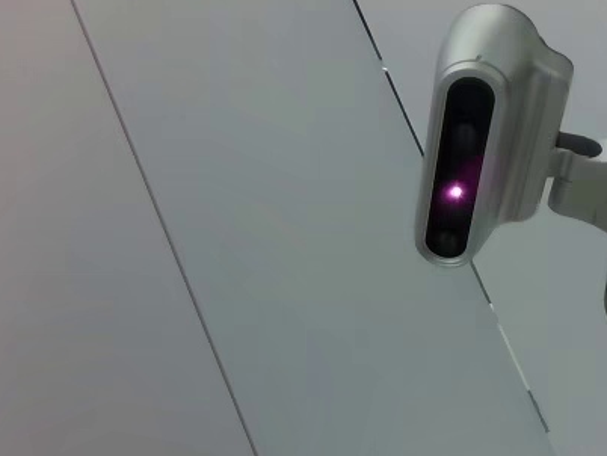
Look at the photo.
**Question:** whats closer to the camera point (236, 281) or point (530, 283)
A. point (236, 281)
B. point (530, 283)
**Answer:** A. point (236, 281)

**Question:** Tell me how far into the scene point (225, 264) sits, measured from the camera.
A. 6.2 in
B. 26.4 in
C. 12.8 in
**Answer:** B. 26.4 in

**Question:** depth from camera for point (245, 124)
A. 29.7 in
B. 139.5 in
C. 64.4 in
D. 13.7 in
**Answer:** A. 29.7 in

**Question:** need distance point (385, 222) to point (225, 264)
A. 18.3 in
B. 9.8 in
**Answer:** B. 9.8 in

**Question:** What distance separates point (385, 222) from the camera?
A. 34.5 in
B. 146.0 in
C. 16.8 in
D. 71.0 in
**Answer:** A. 34.5 in

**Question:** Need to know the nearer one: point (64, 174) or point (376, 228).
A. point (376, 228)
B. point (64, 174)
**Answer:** B. point (64, 174)

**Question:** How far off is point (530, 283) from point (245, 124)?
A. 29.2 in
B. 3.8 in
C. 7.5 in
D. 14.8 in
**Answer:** D. 14.8 in

